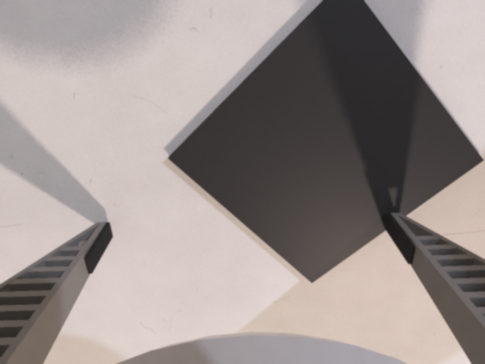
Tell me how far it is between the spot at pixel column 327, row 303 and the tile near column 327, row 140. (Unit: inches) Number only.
3.0
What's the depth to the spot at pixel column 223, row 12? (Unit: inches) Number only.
4.3
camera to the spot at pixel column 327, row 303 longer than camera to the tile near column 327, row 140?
Yep
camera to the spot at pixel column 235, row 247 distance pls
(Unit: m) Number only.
0.145
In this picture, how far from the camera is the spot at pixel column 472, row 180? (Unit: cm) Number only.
13.2
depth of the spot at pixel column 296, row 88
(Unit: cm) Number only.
11.5
